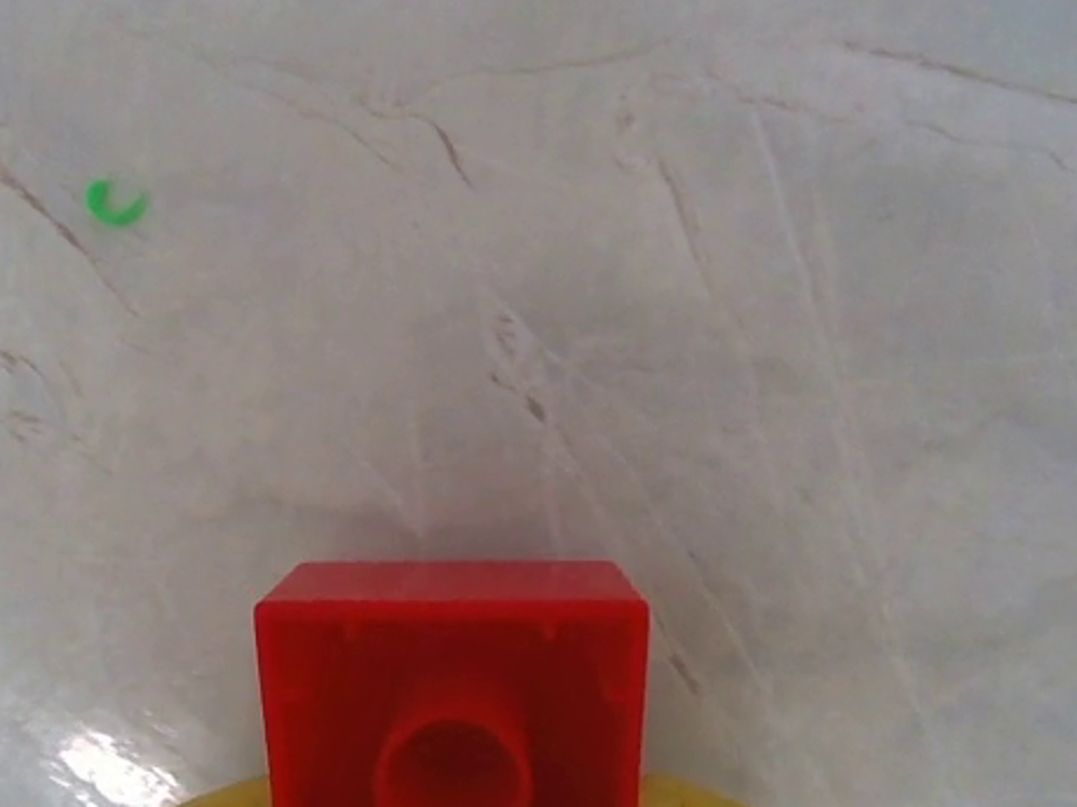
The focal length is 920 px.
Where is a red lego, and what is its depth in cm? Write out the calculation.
Location: (454, 704)
Opposite edges: (273, 803), (634, 803)
Size in pixels = 634 - 273 = 361 px
Actual size ≈ 2.9 cm
Distance = focal length * actual size / size in pixels = 920 * 2.9 / 361 = 7.4 cm
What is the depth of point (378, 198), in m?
0.09
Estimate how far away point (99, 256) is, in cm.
9.6
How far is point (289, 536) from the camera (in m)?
0.10
